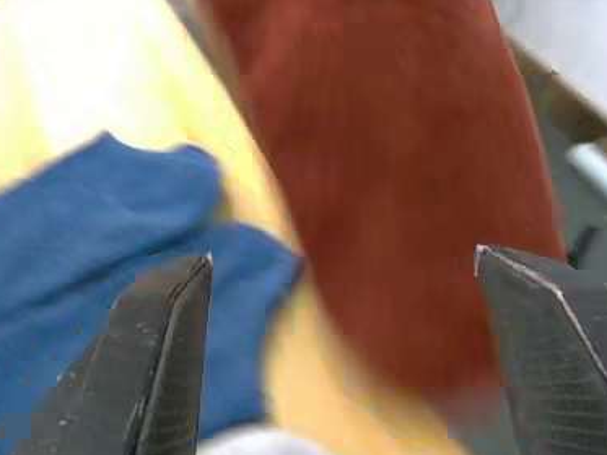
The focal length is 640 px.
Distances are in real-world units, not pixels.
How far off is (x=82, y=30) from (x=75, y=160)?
15.9cm

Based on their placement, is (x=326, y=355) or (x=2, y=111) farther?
(x=2, y=111)

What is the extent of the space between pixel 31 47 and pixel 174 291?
1.402ft

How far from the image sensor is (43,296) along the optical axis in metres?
0.284

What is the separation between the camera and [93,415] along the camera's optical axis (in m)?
0.064

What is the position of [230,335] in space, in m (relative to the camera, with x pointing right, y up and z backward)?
(-0.030, -0.044, -0.260)

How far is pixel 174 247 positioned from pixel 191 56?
0.579ft

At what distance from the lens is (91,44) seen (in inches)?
17.41

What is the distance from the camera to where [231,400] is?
23.9 centimetres

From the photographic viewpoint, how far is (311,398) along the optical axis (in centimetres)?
23.8

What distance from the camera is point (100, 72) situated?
417 millimetres

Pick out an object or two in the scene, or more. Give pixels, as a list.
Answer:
- sock [383, 106]

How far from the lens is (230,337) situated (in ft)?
0.850

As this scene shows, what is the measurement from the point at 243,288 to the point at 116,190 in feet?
0.323

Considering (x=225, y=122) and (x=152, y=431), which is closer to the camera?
(x=152, y=431)

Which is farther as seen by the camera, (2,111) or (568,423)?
(2,111)

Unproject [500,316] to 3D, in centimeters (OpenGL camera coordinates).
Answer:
(3.0, -1.3, -9.7)

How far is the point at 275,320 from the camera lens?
10.48 inches
